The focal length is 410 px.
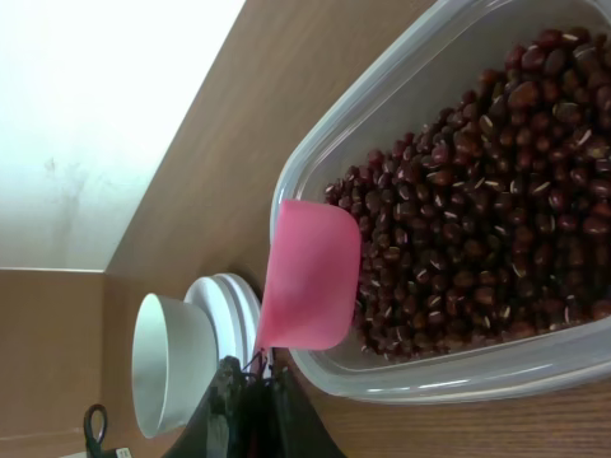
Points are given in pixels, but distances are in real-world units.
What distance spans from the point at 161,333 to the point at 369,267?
28.3 cm

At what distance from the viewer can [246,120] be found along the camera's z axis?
0.429 meters

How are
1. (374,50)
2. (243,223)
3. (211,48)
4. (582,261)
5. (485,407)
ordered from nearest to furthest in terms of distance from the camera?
(582,261), (485,407), (374,50), (243,223), (211,48)

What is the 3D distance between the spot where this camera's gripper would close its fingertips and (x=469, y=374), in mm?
62

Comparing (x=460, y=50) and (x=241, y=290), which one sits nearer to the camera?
(x=460, y=50)

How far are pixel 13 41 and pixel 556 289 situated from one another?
0.576 m

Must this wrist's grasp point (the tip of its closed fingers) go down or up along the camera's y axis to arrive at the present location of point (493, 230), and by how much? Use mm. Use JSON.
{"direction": "up", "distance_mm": 34}

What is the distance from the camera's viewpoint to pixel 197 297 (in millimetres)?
382

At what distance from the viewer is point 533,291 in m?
0.140

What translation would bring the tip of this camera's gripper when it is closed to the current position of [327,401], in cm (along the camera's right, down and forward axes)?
(2.4, 8.1, 18.5)

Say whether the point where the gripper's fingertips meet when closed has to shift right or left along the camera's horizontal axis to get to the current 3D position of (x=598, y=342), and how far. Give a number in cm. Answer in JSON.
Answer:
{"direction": "right", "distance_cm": 7.4}

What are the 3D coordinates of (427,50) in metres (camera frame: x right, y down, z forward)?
(0.042, -0.063, 0.149)

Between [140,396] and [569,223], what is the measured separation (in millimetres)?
373

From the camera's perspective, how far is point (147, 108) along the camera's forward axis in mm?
586

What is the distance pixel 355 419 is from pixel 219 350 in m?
0.129

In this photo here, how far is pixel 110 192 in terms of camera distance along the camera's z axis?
0.770m

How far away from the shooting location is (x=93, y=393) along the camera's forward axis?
994 millimetres

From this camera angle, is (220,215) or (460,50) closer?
(460,50)

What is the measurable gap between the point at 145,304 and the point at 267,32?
0.953ft

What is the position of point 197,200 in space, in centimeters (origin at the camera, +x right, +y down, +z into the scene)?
(-14.1, -3.7, 53.0)

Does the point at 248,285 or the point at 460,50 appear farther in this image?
the point at 248,285

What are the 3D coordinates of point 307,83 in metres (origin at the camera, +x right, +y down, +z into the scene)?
(0.001, -0.119, 0.340)

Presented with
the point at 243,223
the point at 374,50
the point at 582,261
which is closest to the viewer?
the point at 582,261

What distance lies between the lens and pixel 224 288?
0.353 metres

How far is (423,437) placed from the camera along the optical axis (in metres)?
0.217

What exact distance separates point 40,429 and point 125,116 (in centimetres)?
79.1

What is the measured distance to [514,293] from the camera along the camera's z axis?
0.478ft
